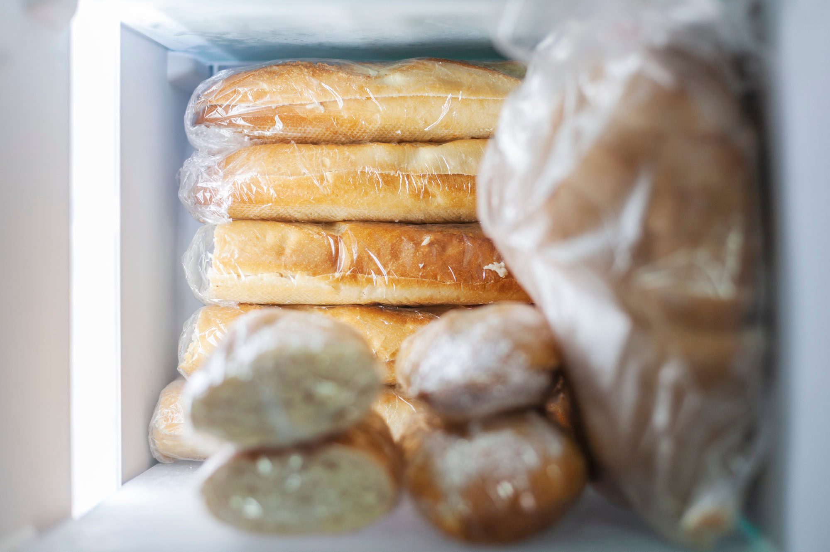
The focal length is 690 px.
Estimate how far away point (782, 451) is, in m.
0.416
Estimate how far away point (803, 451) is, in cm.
40.5
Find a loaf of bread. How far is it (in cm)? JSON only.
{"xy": [643, 255], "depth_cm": 38.8}
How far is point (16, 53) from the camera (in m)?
0.497
